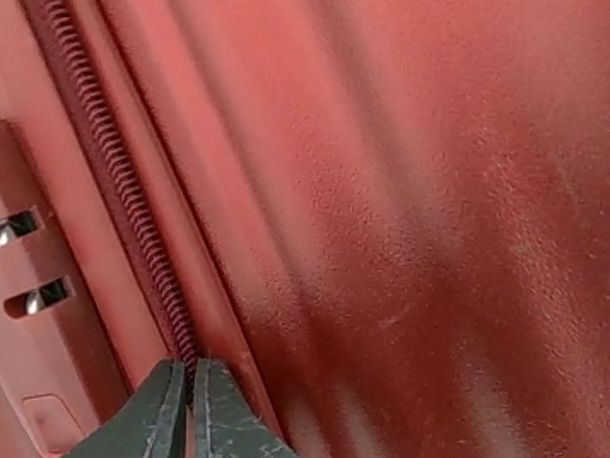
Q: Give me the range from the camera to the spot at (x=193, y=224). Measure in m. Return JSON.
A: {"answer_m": 0.157}
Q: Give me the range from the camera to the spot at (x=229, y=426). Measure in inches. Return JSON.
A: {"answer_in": 3.8}
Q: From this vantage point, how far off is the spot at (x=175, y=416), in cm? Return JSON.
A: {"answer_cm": 10.7}
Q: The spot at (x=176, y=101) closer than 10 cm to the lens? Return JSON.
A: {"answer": false}
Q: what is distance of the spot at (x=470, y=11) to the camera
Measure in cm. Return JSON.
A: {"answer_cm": 13.0}
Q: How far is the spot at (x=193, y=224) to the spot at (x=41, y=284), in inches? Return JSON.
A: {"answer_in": 1.6}
